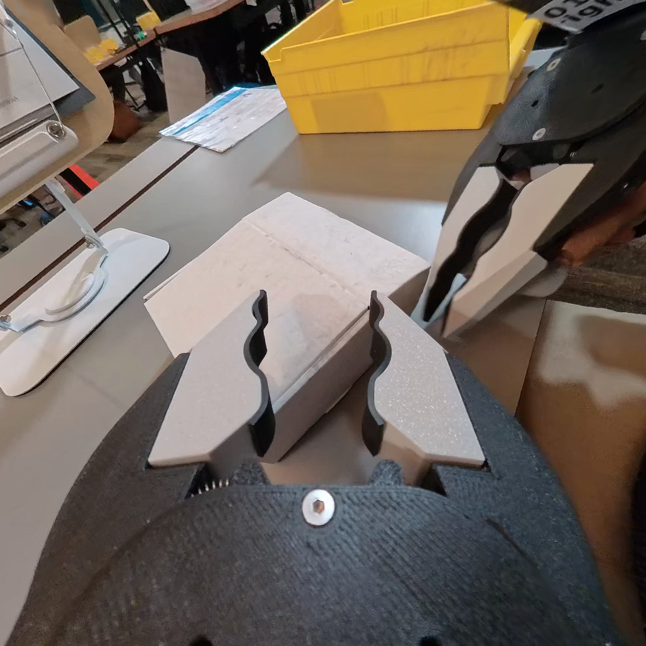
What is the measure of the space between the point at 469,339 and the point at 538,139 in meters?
0.12

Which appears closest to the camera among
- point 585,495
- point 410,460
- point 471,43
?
point 410,460

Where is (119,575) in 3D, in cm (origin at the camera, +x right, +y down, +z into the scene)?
(-3.2, 3.9, 4.2)

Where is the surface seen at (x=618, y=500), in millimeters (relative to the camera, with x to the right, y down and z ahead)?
(191, 115, 175)

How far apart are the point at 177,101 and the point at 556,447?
294.1 cm

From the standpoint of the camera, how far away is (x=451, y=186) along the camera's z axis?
27.3 centimetres

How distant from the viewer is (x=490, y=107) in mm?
297

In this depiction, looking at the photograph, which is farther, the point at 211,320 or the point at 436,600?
the point at 211,320

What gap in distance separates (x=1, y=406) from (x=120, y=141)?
447.5cm

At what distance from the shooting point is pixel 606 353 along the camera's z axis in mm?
227

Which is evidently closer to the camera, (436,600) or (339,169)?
(436,600)

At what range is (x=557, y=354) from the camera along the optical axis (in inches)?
9.30

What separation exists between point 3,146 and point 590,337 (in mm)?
495

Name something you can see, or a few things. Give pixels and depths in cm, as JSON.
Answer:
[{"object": "white mailer box", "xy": [296, 244], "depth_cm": 18.9}, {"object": "grey table", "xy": [350, 168], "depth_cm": 34.1}, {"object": "printed sheet", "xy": [227, 119], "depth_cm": 55.7}, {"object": "tan cardboard box", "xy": [577, 419], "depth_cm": 20.6}, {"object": "yellow bin", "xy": [402, 69], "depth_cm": 29.6}]

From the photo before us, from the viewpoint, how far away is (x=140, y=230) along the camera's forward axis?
39.6 centimetres

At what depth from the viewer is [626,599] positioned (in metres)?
0.15

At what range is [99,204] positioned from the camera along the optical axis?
1.618 ft

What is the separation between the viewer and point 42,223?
2.51 metres
